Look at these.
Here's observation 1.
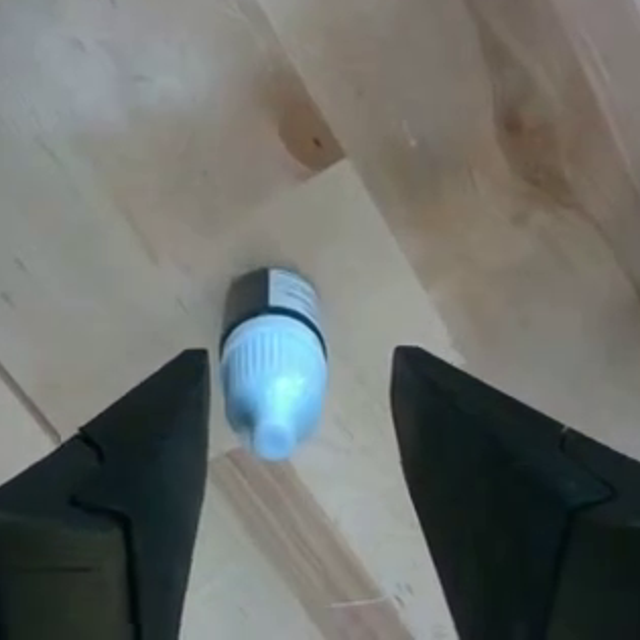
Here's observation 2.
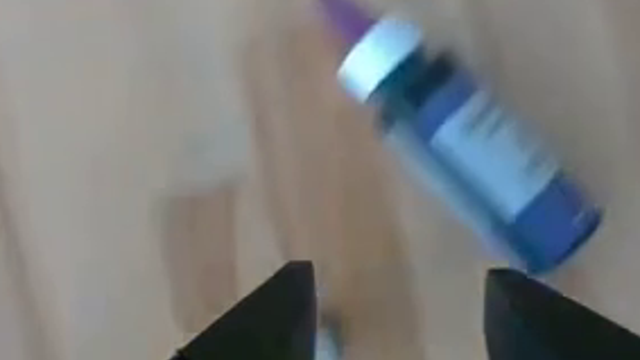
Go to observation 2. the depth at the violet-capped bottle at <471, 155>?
around 23.1cm
